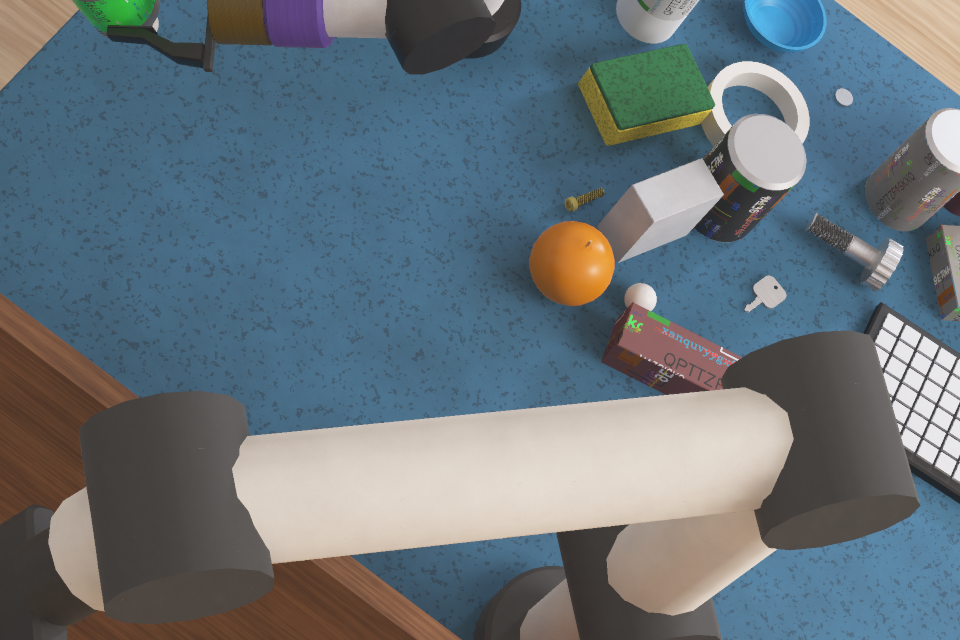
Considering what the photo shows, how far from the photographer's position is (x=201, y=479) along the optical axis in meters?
1.315

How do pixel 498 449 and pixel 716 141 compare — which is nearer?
pixel 498 449

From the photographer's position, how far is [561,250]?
6.342 feet

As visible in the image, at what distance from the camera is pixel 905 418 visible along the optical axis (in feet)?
6.673

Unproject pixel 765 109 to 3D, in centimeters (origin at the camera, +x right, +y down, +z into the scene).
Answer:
(26.3, -19.4, 214.7)

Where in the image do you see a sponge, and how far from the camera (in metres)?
(646, 94), 2.063 metres

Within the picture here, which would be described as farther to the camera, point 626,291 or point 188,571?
point 626,291

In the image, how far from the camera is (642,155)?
2.078m

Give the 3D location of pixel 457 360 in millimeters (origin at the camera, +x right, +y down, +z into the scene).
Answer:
(-19, 34, 1927)

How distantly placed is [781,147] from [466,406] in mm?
356

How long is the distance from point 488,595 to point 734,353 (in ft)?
1.021

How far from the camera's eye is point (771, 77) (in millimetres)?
2134

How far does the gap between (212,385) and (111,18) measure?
1.024 ft

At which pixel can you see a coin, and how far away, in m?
[843,97], 2.181 m

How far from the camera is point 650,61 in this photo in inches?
81.88

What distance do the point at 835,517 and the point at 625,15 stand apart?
0.816m

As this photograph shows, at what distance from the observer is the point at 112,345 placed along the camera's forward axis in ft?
6.000

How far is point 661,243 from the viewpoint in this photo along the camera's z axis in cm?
203.7

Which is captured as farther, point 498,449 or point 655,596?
point 655,596
